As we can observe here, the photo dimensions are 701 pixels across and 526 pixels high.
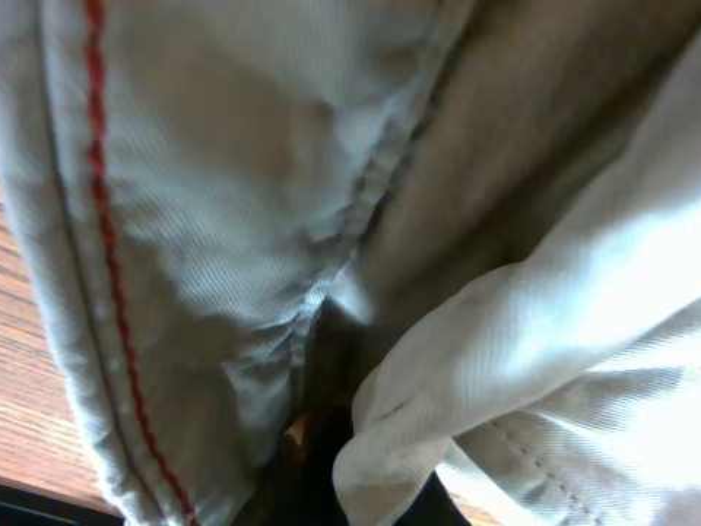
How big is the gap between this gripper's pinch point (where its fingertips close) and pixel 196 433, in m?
0.04

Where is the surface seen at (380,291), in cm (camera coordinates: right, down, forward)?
(0.6, 0.5, 9.0)

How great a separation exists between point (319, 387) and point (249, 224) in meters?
0.04

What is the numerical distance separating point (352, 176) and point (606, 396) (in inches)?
2.97

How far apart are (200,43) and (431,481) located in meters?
0.07

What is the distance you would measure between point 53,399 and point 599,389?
150 mm

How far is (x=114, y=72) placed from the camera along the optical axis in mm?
63

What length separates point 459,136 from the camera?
0.07 metres

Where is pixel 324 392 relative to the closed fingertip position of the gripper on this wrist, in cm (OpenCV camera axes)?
(-0.9, -0.5, 1.2)

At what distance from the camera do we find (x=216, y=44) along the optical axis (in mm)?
62

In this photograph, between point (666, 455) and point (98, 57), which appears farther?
point (666, 455)

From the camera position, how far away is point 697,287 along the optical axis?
7.8 centimetres

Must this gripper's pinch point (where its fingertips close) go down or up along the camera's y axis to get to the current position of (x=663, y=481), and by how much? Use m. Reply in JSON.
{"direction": "down", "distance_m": 0.022}

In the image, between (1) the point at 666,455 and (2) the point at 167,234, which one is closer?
(2) the point at 167,234

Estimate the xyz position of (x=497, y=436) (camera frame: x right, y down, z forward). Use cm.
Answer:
(3.6, 4.3, 11.5)

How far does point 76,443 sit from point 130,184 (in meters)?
0.13

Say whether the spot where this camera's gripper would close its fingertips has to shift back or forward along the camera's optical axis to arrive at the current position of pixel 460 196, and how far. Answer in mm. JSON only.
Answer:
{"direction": "back", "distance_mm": 19}

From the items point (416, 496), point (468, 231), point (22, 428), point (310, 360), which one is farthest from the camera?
point (22, 428)

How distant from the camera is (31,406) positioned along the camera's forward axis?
0.494 feet

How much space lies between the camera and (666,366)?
0.10m

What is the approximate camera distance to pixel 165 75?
6.4 cm

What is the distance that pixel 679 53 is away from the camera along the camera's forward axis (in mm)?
62

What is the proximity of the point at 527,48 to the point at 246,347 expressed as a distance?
0.241 feet

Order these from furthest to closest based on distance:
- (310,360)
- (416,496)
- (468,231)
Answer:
(310,360)
(468,231)
(416,496)

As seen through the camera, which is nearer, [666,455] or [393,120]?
[393,120]

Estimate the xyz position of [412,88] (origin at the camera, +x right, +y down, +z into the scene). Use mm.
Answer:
(9, -24, 66)

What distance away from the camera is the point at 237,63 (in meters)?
0.06
